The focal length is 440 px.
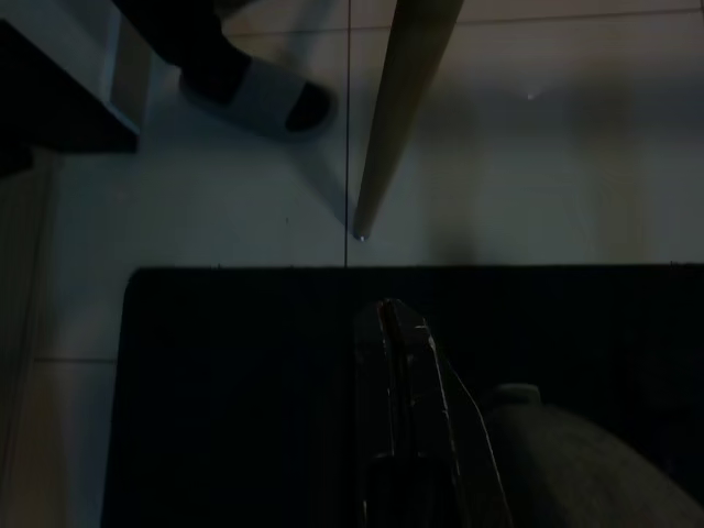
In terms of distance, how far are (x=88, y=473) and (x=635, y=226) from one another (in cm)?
84.1

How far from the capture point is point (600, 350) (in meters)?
0.569

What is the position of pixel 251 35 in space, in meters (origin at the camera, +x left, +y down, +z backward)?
(0.166, -0.380, -0.713)

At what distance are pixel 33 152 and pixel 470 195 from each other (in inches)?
27.61

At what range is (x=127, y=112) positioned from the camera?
0.678 metres

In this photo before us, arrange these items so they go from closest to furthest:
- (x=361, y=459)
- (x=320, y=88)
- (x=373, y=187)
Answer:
(x=361, y=459), (x=373, y=187), (x=320, y=88)

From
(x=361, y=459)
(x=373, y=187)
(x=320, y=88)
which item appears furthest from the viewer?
(x=320, y=88)

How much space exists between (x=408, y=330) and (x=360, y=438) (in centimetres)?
2.5

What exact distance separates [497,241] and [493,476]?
58.7 centimetres

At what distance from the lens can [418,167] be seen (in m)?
0.643

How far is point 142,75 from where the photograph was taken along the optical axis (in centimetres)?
71.0

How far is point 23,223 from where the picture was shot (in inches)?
27.13

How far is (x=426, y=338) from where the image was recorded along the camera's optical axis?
0.083 meters

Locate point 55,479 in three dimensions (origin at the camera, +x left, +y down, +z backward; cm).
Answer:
(41.9, 29.8, -61.2)

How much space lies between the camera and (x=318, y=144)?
2.203ft

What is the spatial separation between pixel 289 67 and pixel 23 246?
506mm

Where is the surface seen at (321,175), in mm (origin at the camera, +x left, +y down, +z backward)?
(47, -138, -662)

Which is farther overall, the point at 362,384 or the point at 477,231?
the point at 477,231

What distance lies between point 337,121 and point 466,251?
0.280m

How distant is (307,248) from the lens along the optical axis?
642 millimetres

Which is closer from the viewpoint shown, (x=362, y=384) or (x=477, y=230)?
(x=362, y=384)

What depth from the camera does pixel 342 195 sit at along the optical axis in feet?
2.144
